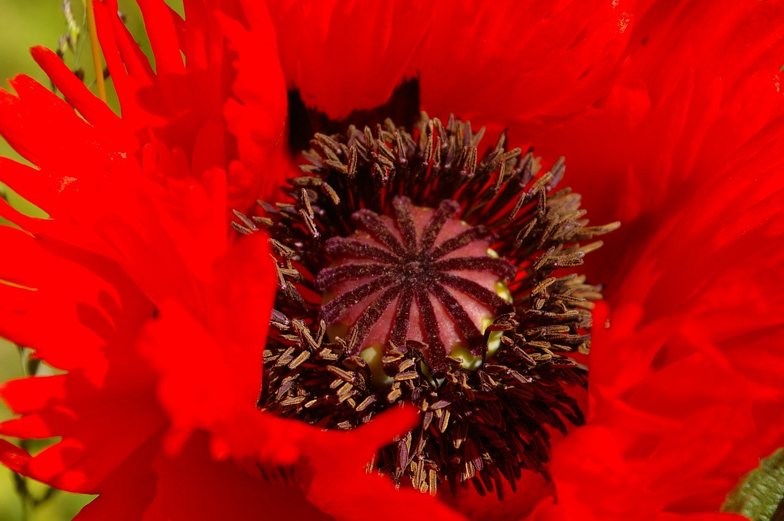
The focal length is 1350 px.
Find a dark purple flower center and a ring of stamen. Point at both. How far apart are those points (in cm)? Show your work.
Dark purple flower center: pixel (414, 282), depth ~ 15.0 cm
Ring of stamen: pixel (439, 387), depth ~ 14.9 cm
Gap across the image ~ 1.2 cm
Depth gap = 15.0 - 14.9 = 0.1 cm
Total distance = sqrt(gap across the image**2 + depth gap**2) = sqrt(1.2**2 + 0.1**2) = 1.2 cm
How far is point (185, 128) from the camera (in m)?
0.14
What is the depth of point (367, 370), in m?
0.15
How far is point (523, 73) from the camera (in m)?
0.16
